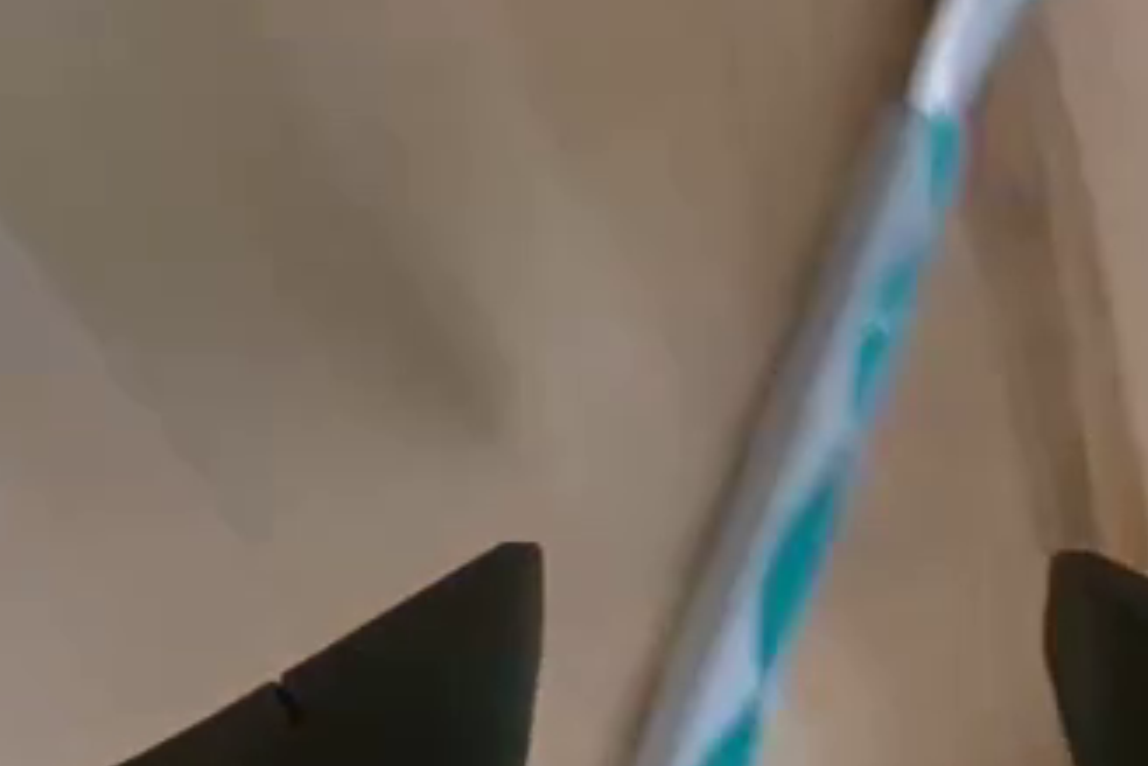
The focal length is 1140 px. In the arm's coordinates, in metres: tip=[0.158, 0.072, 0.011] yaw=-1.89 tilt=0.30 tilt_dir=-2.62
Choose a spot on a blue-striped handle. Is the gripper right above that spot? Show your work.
Blue-striped handle: pixel (824, 491)
Where the gripper would land: (748, 431)
Gap right in the image: about 0.010 m
Gap up in the image: about -0.010 m
Image right, in the arm's axes = (cos(yaw), sin(yaw)) = (cos(-1.89), sin(-1.89)) = (-0.314, -0.949)
Image up, in the arm's axes = (-sin(yaw), cos(yaw)) = (0.949, -0.314)
Move = gap right * image right + gap up * image up = 0.010 * (-0.314, -0.949) + (-0.010) * (0.949, -0.314) = (-0.013, -0.006) m
New position = tip + move = (0.158, 0.072) + (-0.013, -0.006) = (0.145, 0.066) m
Length of the move = sqrt((-0.013)^2 + (-0.006)^2) = 0.014 m
Lined up (within 0.02 m)? 0.014 < 0.02, so yes
